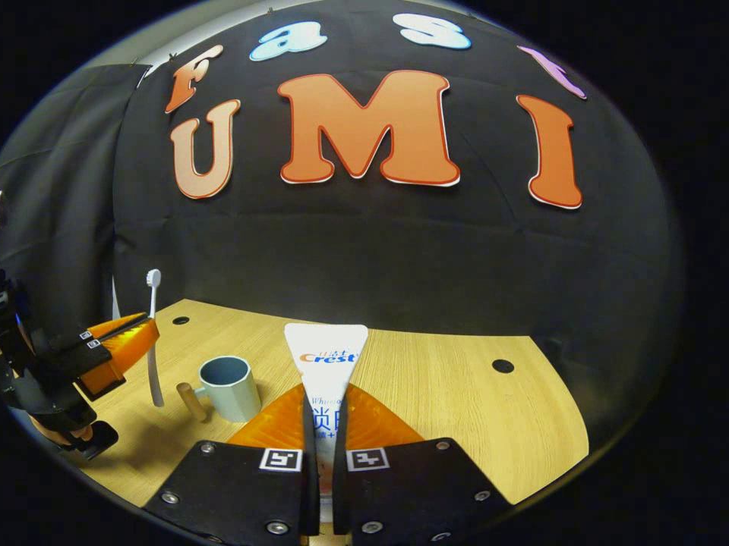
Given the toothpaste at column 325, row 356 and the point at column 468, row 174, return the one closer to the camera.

toothpaste at column 325, row 356

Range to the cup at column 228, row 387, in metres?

0.228

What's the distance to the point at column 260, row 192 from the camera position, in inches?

17.7

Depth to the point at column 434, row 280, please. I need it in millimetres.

468

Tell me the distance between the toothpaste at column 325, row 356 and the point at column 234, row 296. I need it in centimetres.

57.0

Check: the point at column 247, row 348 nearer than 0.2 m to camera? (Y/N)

N.

